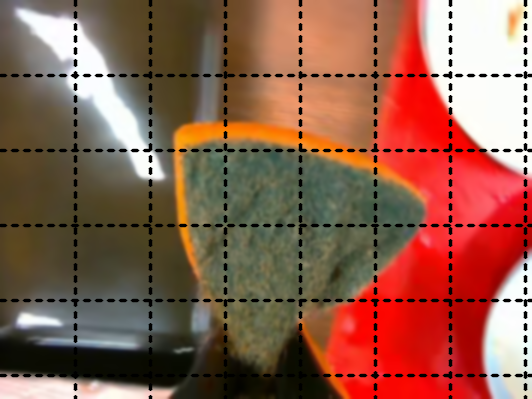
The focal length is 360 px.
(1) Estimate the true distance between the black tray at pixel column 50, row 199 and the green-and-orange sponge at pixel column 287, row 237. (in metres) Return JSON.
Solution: {"answer_m": 0.224}
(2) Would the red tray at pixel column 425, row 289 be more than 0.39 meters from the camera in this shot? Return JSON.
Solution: {"answer": false}
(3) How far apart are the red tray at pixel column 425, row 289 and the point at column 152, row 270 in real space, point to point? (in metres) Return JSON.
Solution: {"answer_m": 0.180}
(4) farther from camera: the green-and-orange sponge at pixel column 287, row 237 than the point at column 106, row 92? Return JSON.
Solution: {"answer": false}
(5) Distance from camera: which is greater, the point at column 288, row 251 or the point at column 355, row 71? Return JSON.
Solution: {"answer": "point at column 355, row 71"}
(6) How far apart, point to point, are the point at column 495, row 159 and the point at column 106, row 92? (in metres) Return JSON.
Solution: {"answer_m": 0.248}
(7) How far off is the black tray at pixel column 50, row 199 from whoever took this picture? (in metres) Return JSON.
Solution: {"answer_m": 0.240}
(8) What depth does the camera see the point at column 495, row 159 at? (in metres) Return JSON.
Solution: {"answer_m": 0.219}
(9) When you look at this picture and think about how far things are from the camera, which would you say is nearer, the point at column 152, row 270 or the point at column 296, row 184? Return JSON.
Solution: {"answer": "point at column 296, row 184"}
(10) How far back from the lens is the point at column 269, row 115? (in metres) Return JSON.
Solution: {"answer_m": 0.231}
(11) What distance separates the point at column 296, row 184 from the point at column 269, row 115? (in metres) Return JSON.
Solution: {"answer_m": 0.162}
